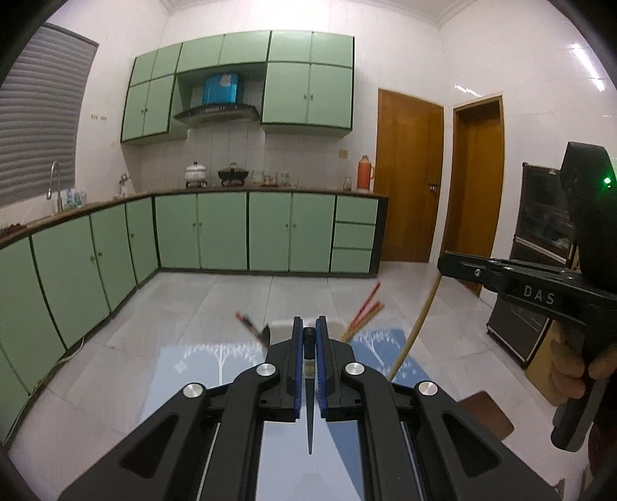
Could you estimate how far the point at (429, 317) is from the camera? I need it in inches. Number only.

61.6

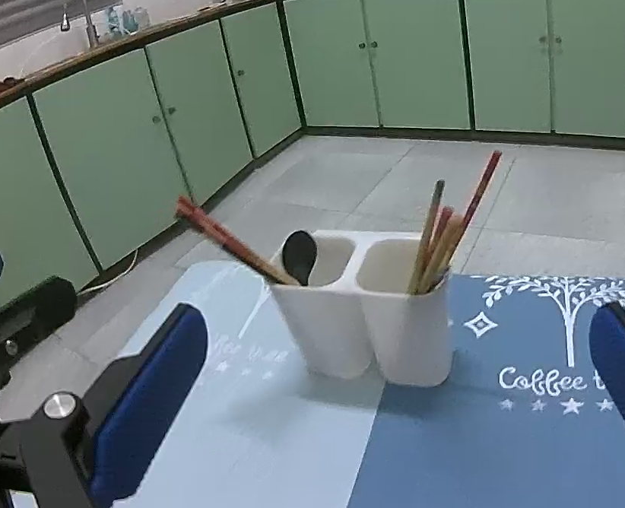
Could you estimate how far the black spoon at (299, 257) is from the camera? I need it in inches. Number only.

16.8

